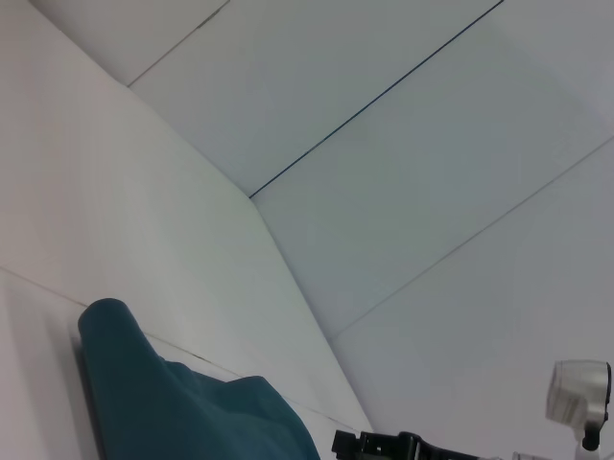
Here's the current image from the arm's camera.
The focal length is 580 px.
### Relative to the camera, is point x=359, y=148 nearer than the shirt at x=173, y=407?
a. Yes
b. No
b

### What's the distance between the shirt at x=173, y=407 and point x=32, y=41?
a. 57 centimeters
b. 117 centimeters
a

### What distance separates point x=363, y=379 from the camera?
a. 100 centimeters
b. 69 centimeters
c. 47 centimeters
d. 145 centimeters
a

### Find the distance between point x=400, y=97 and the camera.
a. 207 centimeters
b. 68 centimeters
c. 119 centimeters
c

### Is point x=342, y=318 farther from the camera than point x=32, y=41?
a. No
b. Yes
b

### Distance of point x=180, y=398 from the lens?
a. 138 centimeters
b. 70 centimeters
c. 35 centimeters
c

